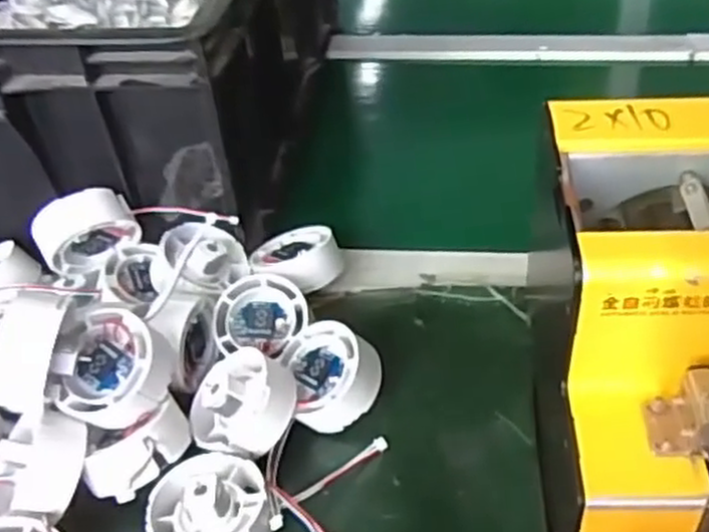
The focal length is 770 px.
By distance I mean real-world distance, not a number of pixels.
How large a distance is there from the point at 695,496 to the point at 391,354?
0.668 feet

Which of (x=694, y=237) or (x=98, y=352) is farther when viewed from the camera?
(x=98, y=352)

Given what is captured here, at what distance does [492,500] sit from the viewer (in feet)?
1.209

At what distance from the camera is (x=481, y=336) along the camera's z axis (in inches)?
17.72

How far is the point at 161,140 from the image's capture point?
0.477 m

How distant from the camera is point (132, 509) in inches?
14.71

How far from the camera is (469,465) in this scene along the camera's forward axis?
38.4 centimetres

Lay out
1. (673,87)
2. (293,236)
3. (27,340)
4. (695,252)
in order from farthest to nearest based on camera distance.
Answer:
1. (673,87)
2. (293,236)
3. (27,340)
4. (695,252)

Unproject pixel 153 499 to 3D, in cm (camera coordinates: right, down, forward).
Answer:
(-9.4, 11.0, 37.2)

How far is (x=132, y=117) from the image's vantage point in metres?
0.463

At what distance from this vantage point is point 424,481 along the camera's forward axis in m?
0.377

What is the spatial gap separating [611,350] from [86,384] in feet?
0.803

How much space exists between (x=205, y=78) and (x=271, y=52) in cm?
16.4

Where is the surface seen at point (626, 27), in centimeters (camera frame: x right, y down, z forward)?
(37.8, -33.2, 104.3)

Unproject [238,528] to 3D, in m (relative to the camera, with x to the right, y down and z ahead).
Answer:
(-0.052, 0.119, 0.353)

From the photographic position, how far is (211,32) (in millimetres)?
412

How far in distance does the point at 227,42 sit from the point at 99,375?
0.196 meters

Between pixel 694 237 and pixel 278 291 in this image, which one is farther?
pixel 278 291

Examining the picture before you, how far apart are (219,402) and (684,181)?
24.6 cm

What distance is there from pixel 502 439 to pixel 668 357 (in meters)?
0.110

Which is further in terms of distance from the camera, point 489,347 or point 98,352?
point 489,347

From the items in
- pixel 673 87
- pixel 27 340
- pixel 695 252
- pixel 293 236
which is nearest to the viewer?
pixel 695 252

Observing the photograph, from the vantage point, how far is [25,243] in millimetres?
486
